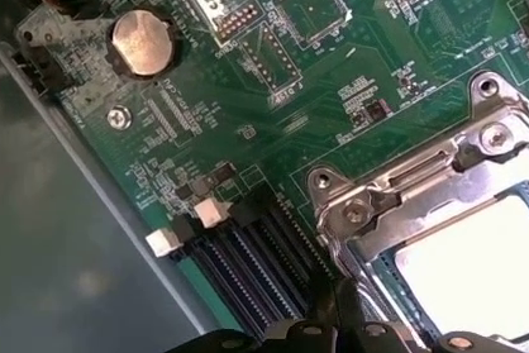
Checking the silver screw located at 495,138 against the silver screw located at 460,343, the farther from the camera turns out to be the silver screw located at 495,138.
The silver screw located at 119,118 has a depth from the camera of 6.5in.
